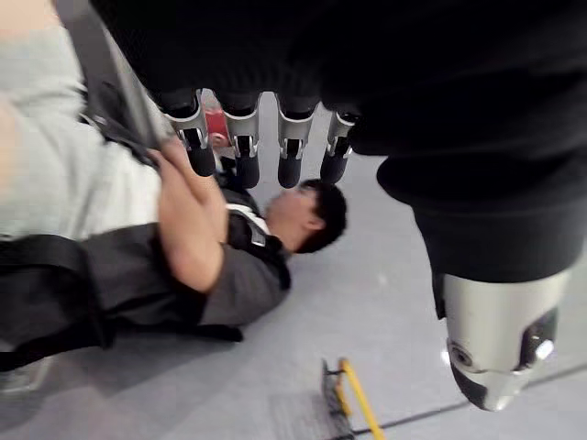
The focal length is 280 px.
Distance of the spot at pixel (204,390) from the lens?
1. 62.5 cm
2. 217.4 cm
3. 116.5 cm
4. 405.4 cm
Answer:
1
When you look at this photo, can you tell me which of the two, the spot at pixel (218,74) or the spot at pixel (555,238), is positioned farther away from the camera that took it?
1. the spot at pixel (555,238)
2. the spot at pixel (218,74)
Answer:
1
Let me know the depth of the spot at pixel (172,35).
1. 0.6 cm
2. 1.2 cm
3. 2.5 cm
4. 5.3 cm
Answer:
4
